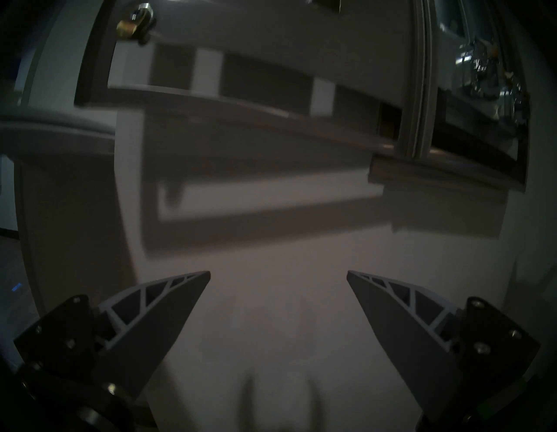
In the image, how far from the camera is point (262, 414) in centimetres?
26.4

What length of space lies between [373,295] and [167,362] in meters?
0.263

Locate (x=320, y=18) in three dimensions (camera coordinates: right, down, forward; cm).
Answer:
(3.7, -17.0, 15.4)

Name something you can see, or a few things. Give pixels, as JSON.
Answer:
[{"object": "lock", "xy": [137, 23]}]

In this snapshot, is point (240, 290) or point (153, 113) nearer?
point (153, 113)

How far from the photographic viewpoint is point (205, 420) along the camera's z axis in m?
0.246

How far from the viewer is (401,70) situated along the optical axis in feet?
0.622

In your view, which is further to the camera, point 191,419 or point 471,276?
point 471,276

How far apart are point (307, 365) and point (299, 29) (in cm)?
37.5

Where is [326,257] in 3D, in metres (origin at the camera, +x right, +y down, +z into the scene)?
(0.059, 0.049, 0.254)

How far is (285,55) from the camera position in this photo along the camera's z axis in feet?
0.512

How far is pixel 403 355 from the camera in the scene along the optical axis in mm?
68

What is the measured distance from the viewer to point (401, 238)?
277mm

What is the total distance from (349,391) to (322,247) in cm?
25.6

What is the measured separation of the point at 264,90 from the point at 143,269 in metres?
0.226

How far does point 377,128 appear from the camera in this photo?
0.224m

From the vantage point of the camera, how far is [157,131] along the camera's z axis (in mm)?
197

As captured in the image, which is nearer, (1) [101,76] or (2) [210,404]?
(1) [101,76]
